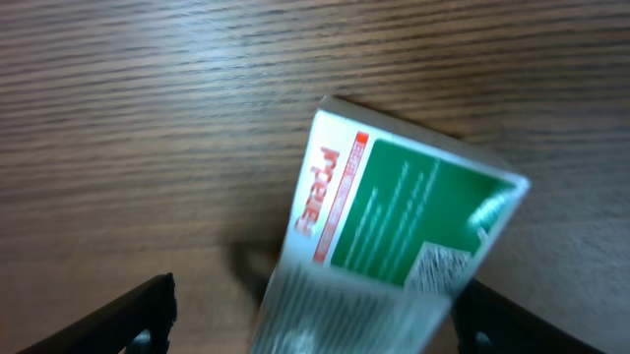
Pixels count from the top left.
For alignment with the green-and-white box at (408, 196), what lateral step should the arm take, in inches?
Right 0.9 inches.
Estimate how far from the lens the green-and-white box at (408, 196) is. Answer in inches.
Roughly 3.1 inches.
wrist view, how much up or down to line the jaws with the green-and-white box at (408, 196), in inches?
Up 1.3 inches.
